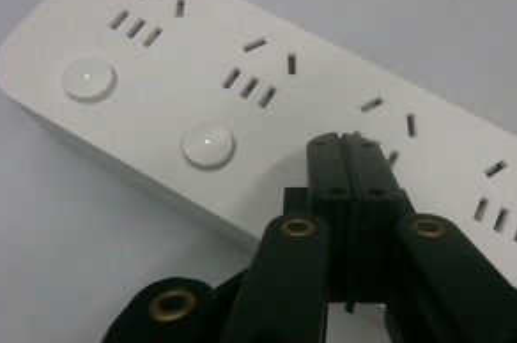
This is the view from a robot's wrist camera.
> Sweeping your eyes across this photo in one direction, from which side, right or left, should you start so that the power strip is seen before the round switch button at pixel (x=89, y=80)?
right
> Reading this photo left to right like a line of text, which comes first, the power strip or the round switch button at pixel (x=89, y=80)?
the round switch button
